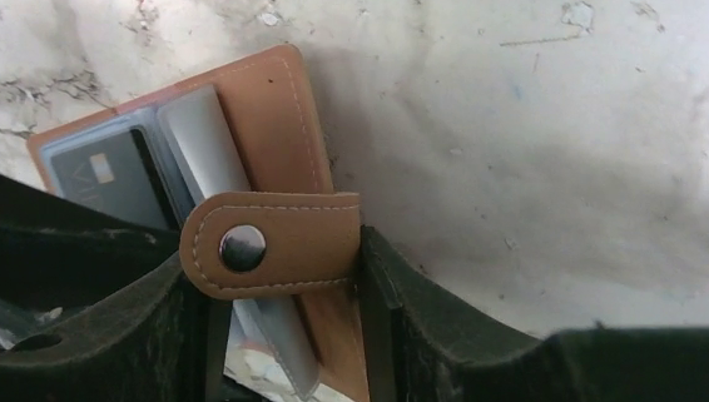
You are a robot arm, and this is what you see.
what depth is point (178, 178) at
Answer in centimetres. Roughly 16.2 centimetres
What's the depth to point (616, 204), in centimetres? Roughly 13.4 centimetres
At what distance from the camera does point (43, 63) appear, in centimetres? Roughly 21.0 centimetres
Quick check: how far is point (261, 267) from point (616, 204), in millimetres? Roughly 85 millimetres
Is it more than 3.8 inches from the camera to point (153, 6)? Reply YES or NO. YES
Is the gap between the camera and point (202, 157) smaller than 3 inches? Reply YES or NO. NO
